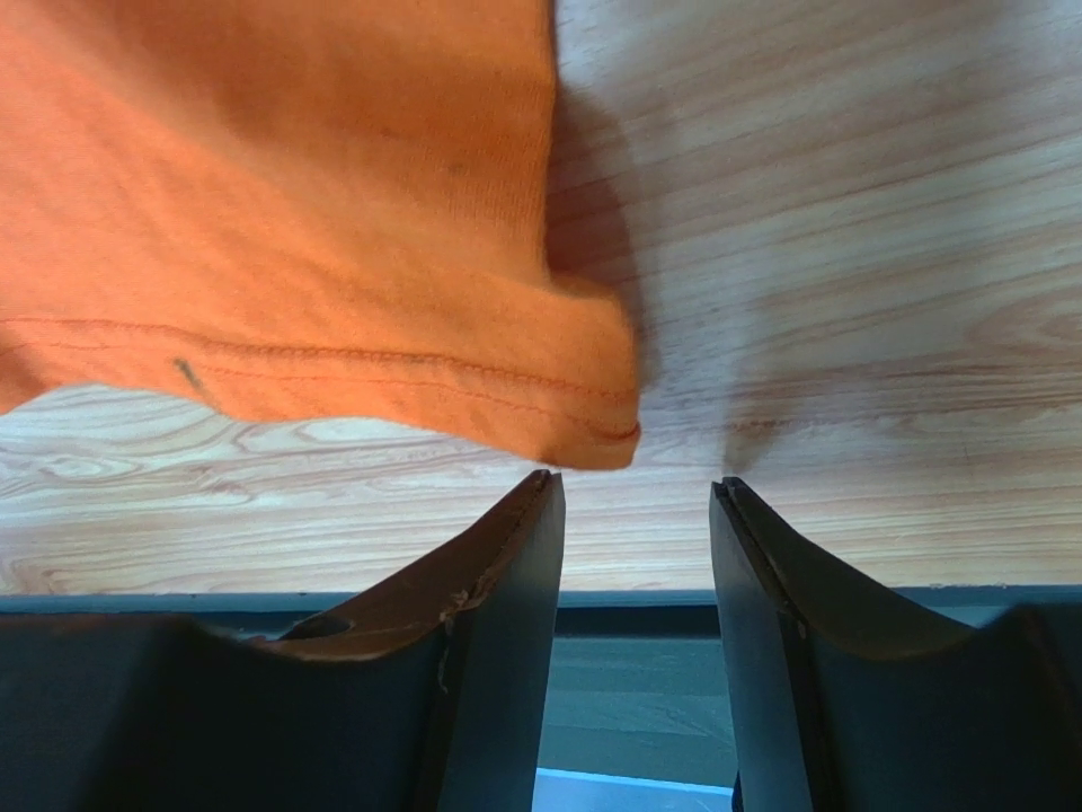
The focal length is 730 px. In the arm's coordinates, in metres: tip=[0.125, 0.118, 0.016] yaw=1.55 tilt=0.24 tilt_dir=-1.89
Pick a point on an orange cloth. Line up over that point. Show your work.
Orange cloth: pixel (145, 215)
Going straight down, the gripper lands at: (641, 456)
Offset right in the image ≈ -0.090 m
Offset up in the image ≈ 0.050 m
Image right, in the arm's axes = (cos(yaw), sin(yaw)) = (cos(1.55), sin(1.55)) = (0.021, 1.000)
Image up, in the arm's axes = (-sin(yaw), cos(yaw)) = (-1.000, 0.021)
Move = offset right × image right + offset up × image up = -0.090 × (0.021, 1.000) + 0.050 × (-1.000, 0.021) = (-0.052, -0.089) m
New position = tip + move = (0.125, 0.118) + (-0.052, -0.089) = (0.073, 0.029) m
Length of the move = √((-0.052)² + (-0.089)²) = 0.103 m
Already lined up (within 0.02 m)? 0.103 ≥ 0.02, so no
